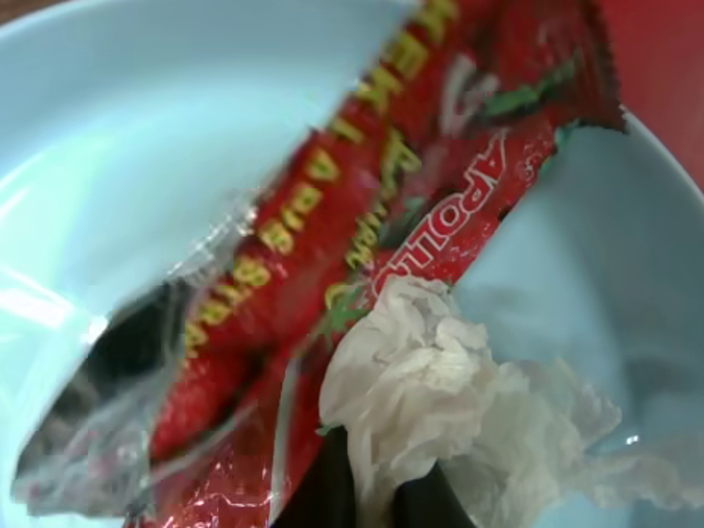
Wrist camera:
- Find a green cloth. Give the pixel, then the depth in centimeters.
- Not in the image.
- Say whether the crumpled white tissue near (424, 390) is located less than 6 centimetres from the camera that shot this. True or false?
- False.
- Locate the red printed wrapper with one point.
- (395, 222)
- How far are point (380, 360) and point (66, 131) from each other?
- 6.7 centimetres.
